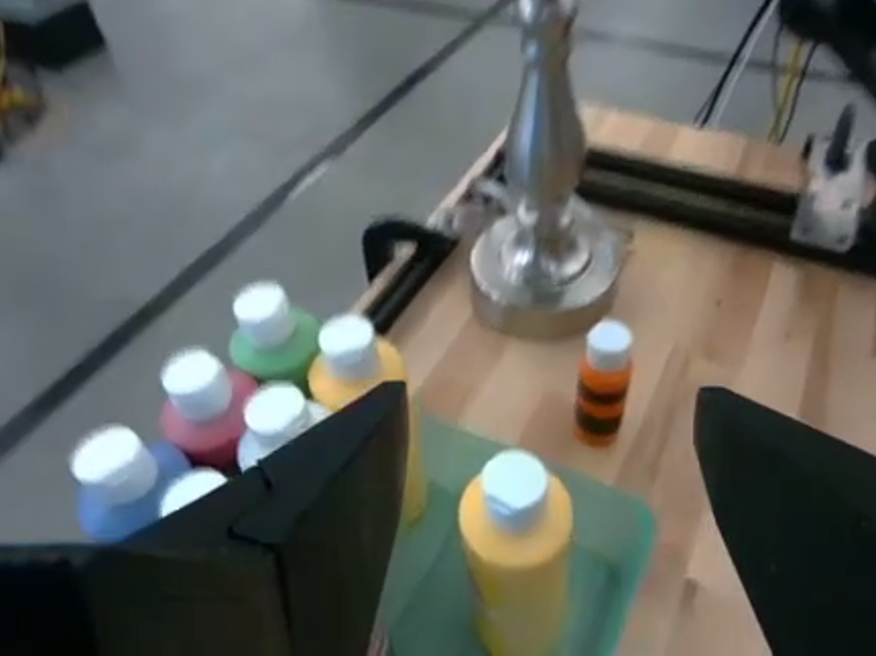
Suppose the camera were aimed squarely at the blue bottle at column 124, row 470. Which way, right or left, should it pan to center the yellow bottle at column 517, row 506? Right.
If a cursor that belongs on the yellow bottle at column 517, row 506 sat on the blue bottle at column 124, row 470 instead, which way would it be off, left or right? Left.
